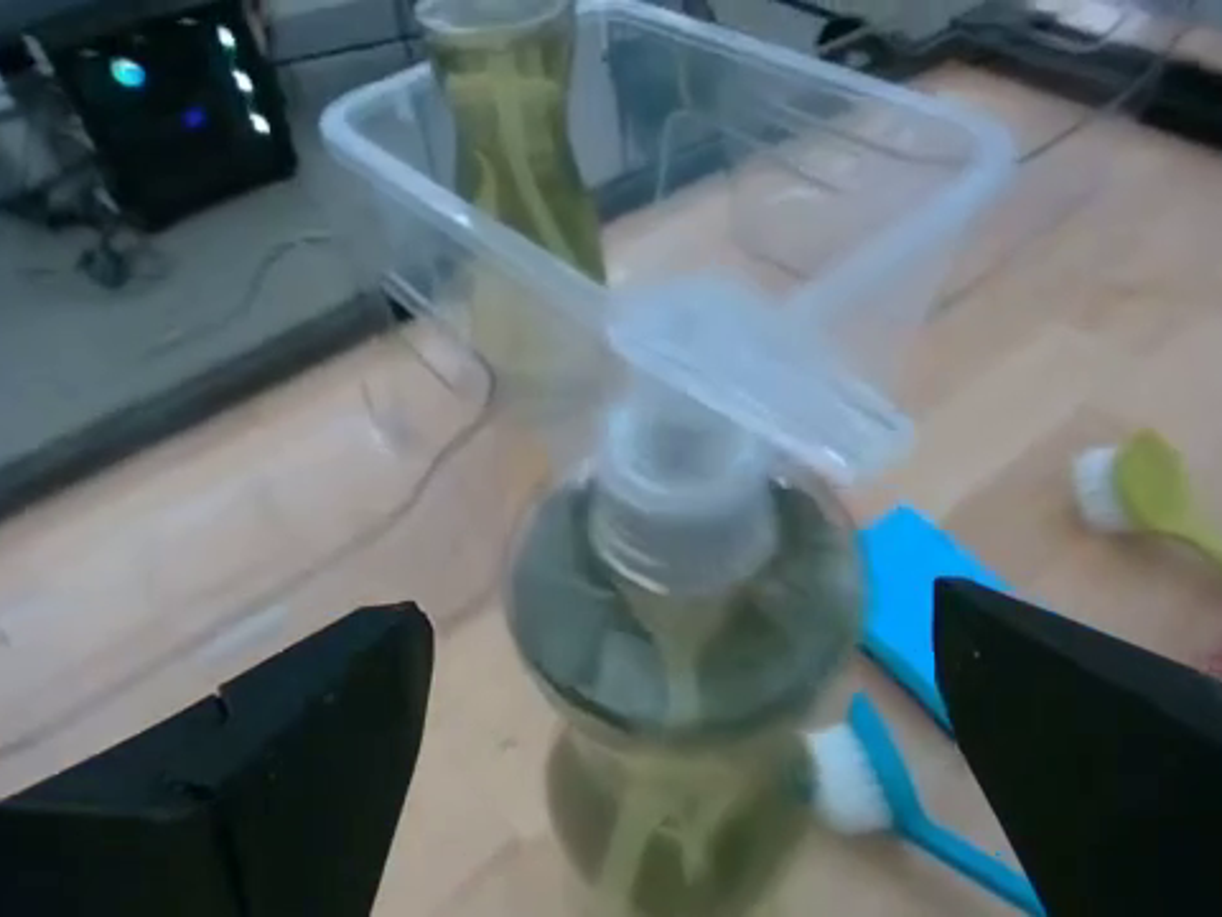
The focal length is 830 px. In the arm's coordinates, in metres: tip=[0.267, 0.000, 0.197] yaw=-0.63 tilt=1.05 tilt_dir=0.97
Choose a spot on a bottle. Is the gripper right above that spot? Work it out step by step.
Bottle: pixel (686, 597)
Where the gripper would land: (667, 704)
Error right in the image ≈ 0.003 m
Error up in the image ≈ 0.012 m
Image right, in the arm's axes = (cos(yaw), sin(yaw)) = (cos(-0.63), sin(-0.63)) = (0.808, -0.589)
Image up, in the arm's axes = (-sin(yaw), cos(yaw)) = (0.589, 0.808)
Move = error right * image right + error up * image up = 0.003 * (0.808, -0.589) + 0.012 * (0.589, 0.808) = (0.009, 0.008) m
Target = tip + move = (0.267, 0.000) + (0.009, 0.008) = (0.276, 0.008) m
Length of the move = sqrt(0.009^2 + 0.008^2) = 0.012 m
Lined up (within 0.02 m)? 0.012 < 0.02, so yes
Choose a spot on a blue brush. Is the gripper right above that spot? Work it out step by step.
Blue brush: pixel (869, 801)
Where the gripper would land: (667, 704)
Error right in the image ≈ 0.072 m
Error up in the image ≈ 0.037 m (measured parallel to the ground, though from here the point appears below the landing spot)
Image right, in the arm's axes = (cos(yaw), sin(yaw)) = (cos(-0.63), sin(-0.63)) = (0.808, -0.589)
Image up, in the arm's axes = (-sin(yaw), cos(yaw)) = (0.589, 0.808)
Move = error right * image right + error up * image up = 0.072 * (0.808, -0.589) + 0.037 * (0.589, 0.808) = (0.080, -0.013) m
Target = tip + move = (0.267, 0.000) + (0.080, -0.013) = (0.347, -0.013) m
Length of the move = sqrt(0.080^2 + (-0.013)^2) = 0.081 m
Lined up (within 0.02 m)? 0.081 >= 0.02, so no
